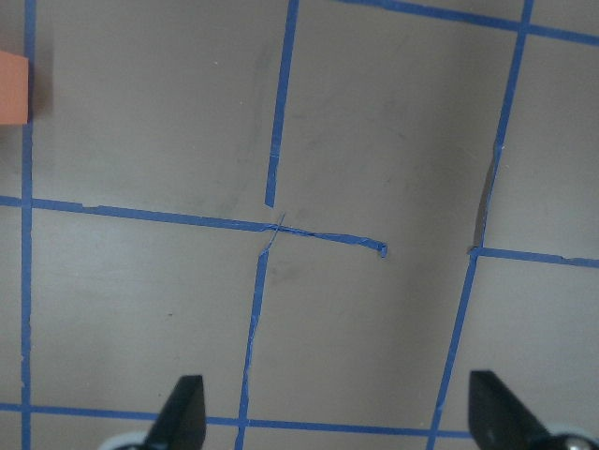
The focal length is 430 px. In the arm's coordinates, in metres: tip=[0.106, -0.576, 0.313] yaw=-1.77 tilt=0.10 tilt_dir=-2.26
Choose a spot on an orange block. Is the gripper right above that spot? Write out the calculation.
Orange block: pixel (13, 66)
Spot straight below the gripper: (288, 236)
Offset right in the image: about -0.246 m
Offset up in the image: about 0.171 m
Image right, in the arm's axes = (cos(yaw), sin(yaw)) = (cos(-1.77), sin(-1.77)) = (-0.198, -0.980)
Image up, in the arm's axes = (-sin(yaw), cos(yaw)) = (0.980, -0.198)
Move = offset right * image right + offset up * image up = -0.246 * (-0.198, -0.980) + 0.171 * (0.980, -0.198) = (0.216, 0.207) m
New position = tip + move = (0.106, -0.576) + (0.216, 0.207) = (0.322, -0.369) m
Length of the move = sqrt(0.216^2 + 0.207^2) = 0.299 m
Lined up (within 0.02 m)? 0.299 >= 0.02, so no
